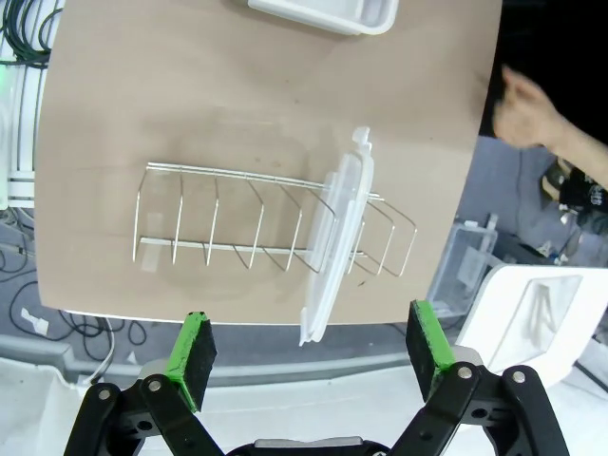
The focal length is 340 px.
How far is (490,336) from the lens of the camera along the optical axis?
0.73 metres

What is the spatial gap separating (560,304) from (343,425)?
1.22 metres

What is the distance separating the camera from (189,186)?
0.38 m

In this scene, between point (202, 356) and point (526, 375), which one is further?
point (202, 356)

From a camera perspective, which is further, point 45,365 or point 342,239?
point 45,365

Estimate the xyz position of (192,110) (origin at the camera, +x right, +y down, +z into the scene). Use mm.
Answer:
(-123, -136, 348)

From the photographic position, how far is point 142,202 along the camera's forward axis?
0.36 meters

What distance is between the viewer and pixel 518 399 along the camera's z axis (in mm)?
75

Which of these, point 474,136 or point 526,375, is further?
point 474,136

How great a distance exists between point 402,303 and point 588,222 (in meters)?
2.58

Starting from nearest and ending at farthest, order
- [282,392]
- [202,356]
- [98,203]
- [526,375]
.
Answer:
[526,375], [202,356], [98,203], [282,392]

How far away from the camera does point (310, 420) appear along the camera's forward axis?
5.205ft

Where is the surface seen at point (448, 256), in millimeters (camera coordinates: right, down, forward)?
(769, 111, 1741)

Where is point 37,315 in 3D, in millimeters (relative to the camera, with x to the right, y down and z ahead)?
(-1161, 350, 1154)

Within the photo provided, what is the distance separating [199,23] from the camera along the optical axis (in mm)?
313

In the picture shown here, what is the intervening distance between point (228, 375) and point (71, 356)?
0.80 meters

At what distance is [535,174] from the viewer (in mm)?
1917

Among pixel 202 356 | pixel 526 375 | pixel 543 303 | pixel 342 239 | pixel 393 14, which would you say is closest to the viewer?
pixel 526 375

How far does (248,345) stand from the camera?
165.9 centimetres

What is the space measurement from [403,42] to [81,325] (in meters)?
1.54

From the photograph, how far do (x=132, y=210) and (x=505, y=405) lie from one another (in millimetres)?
389

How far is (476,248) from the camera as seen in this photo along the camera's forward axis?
1.87 metres

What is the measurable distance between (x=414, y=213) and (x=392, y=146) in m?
0.11
